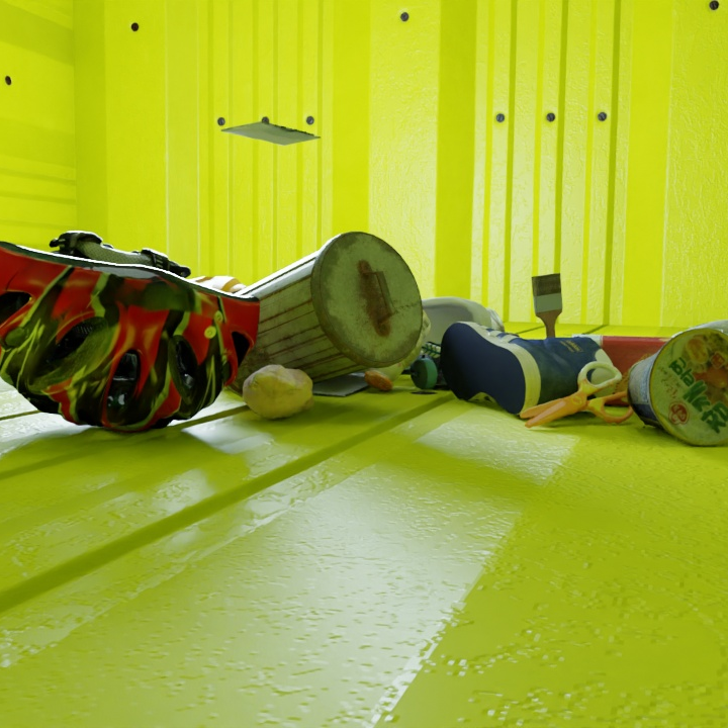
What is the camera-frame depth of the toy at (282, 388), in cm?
87.0
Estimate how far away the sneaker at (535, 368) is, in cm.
99.9
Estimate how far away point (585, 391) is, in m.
0.870
